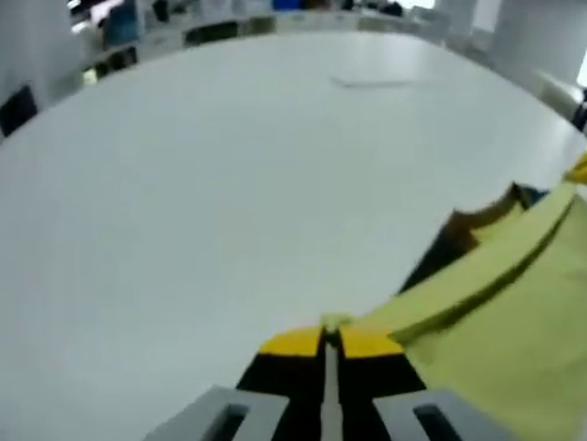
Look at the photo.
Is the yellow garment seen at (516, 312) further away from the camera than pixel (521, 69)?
no
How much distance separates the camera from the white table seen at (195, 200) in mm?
219
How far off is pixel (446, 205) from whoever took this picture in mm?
206
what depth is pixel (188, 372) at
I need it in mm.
127
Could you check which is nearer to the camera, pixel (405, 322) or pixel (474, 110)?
pixel (405, 322)
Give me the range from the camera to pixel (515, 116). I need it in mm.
370
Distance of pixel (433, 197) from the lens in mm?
213
